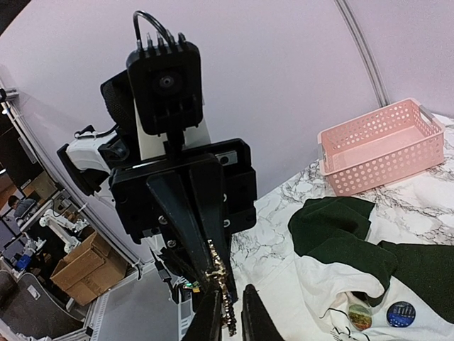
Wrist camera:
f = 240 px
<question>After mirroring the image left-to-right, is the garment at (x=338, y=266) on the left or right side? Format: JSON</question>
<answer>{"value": "left"}</answer>
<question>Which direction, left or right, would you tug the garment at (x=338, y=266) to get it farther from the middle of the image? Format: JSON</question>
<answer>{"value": "right"}</answer>
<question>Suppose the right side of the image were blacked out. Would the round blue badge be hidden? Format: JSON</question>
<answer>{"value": "yes"}</answer>
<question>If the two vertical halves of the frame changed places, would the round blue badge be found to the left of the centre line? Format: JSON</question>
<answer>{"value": "yes"}</answer>
